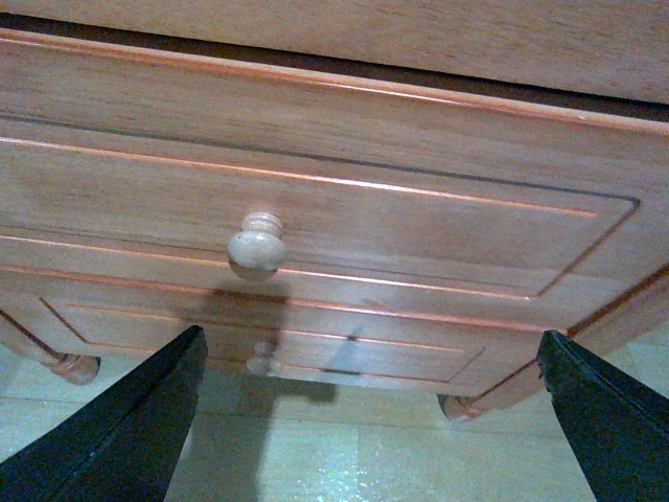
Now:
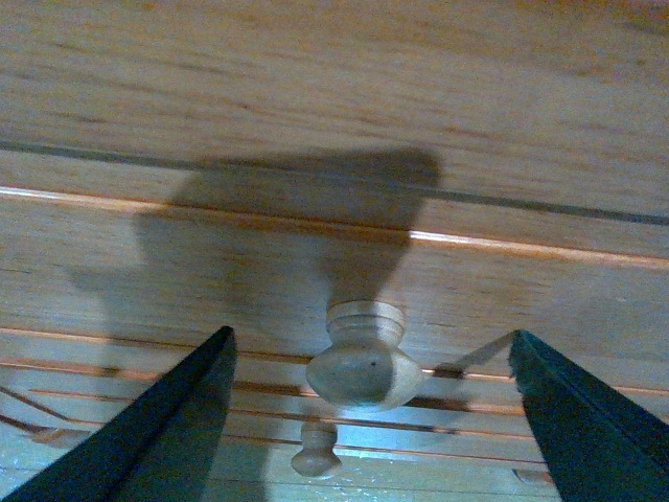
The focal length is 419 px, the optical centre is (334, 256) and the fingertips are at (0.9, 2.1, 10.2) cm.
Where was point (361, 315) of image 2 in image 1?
[255, 218]
